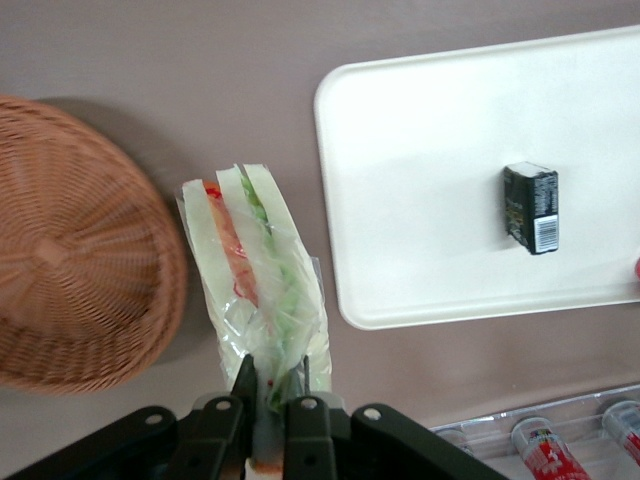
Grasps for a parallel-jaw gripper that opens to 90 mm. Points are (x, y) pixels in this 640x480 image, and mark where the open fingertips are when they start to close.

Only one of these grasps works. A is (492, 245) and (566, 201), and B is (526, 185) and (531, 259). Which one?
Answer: A

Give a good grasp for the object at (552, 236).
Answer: [[518, 249], [524, 159]]

